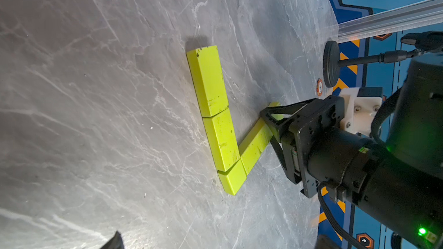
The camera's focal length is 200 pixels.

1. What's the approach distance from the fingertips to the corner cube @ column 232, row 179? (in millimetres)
The fingertips would draw level with the corner cube @ column 232, row 179 after a forward move of 119 mm.
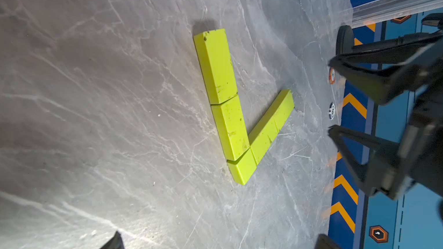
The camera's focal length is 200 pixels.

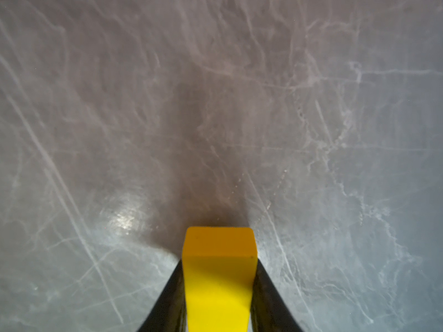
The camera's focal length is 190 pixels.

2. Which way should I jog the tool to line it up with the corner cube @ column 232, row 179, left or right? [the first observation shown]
To bring the tool in line with the corner cube @ column 232, row 179, nudge it right.
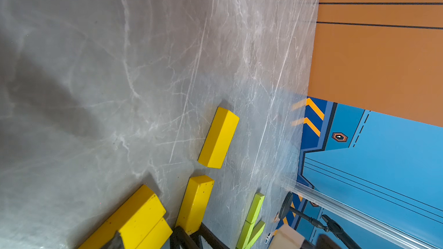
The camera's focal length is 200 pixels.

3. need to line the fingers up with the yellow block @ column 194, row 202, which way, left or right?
With the gripper as reference, the yellow block @ column 194, row 202 sits to the left.
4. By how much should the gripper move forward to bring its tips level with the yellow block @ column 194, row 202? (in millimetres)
Only counting the approach direction, the yellow block @ column 194, row 202 is forward of the fingertip plane by 92 mm.
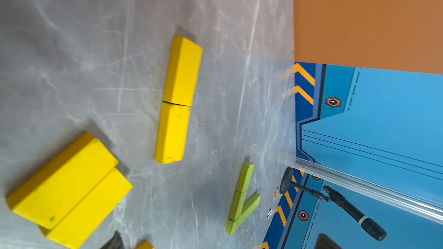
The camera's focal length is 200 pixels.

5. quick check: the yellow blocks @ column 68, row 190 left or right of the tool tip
From the hand's current position, the yellow blocks @ column 68, row 190 are to the left.
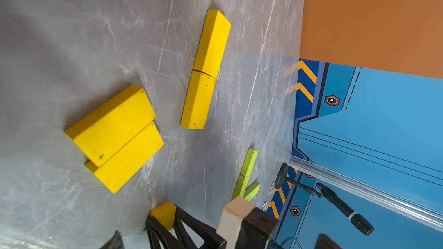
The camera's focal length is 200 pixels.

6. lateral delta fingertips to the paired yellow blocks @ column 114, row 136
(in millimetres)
The left/right gap between the gripper fingers and the paired yellow blocks @ column 114, row 136 measures 81 mm left.
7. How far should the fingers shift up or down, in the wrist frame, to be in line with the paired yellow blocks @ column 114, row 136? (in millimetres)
The gripper-frame vertical offset from the gripper line to the paired yellow blocks @ column 114, row 136 comes out to 20 mm up.
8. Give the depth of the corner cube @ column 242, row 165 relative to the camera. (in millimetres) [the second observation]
Seen from the camera, the corner cube @ column 242, row 165 lies at a depth of 221 mm.
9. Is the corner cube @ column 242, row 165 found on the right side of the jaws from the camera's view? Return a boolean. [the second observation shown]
True
